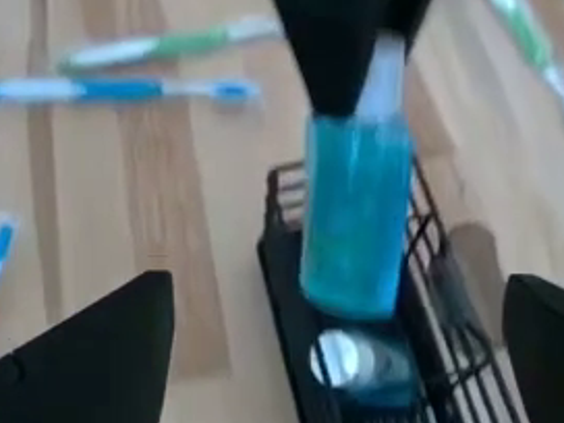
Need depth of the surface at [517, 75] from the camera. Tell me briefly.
Roughly 477mm from the viewpoint.

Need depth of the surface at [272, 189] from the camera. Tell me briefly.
Around 398mm.

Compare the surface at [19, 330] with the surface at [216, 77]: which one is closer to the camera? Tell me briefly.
The surface at [19, 330] is closer to the camera.

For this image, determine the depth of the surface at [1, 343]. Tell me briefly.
Around 381mm.

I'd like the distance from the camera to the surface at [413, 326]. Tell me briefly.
384mm from the camera.

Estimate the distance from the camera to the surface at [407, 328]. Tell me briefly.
Somewhere near 387mm.

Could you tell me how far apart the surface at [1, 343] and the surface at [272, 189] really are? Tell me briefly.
They're about 177mm apart.

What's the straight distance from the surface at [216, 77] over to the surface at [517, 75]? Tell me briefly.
Best guess: 213mm.

